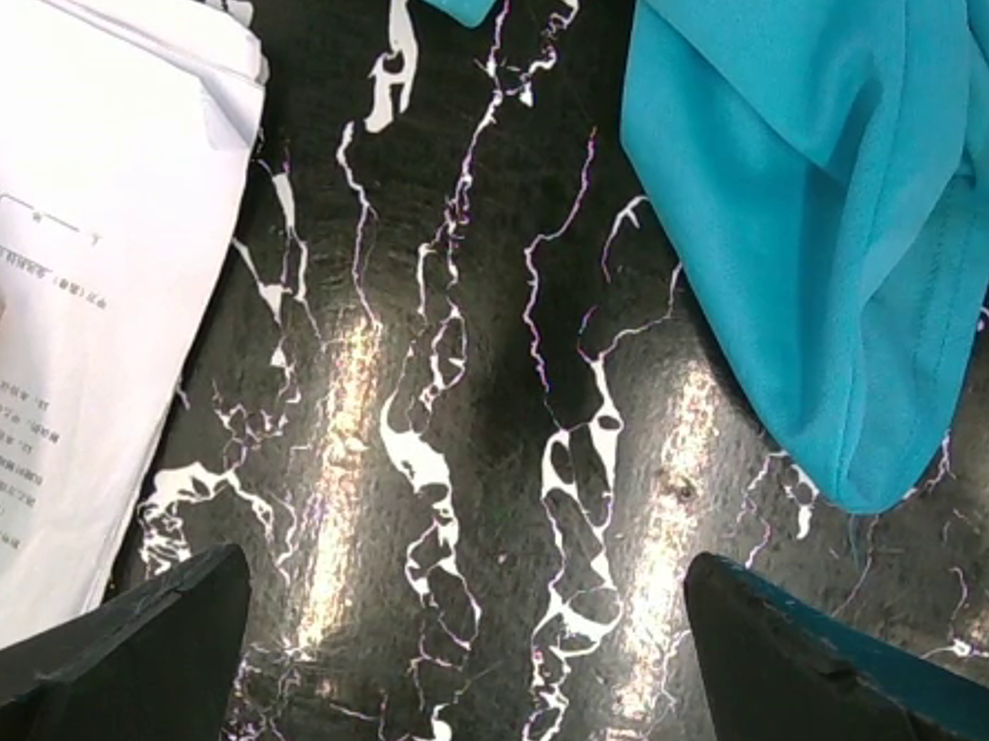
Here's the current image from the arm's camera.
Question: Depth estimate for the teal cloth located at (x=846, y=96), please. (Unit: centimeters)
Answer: ~23.6 centimeters

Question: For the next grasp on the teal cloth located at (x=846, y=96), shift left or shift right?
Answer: right

